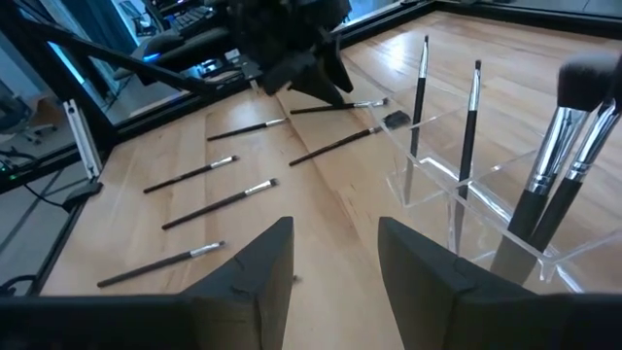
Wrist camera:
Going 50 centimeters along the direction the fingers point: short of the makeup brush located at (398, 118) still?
no
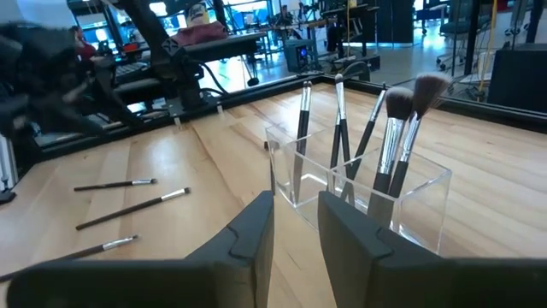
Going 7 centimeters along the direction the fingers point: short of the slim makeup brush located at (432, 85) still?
yes
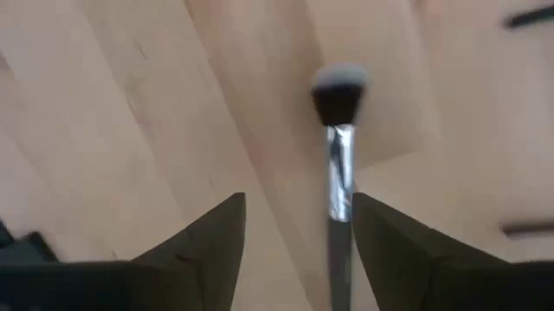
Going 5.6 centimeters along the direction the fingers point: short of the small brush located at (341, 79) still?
no
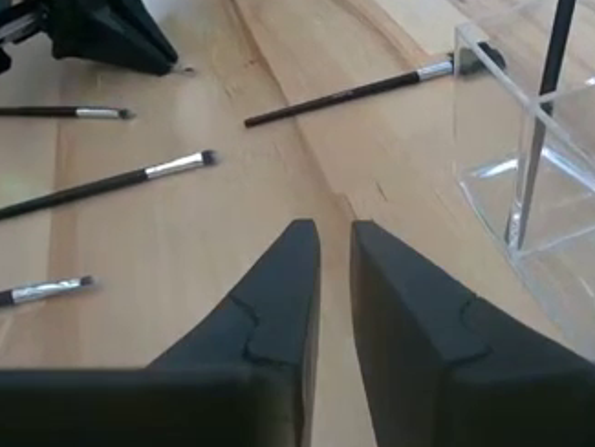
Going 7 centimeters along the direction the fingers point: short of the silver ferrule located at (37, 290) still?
yes
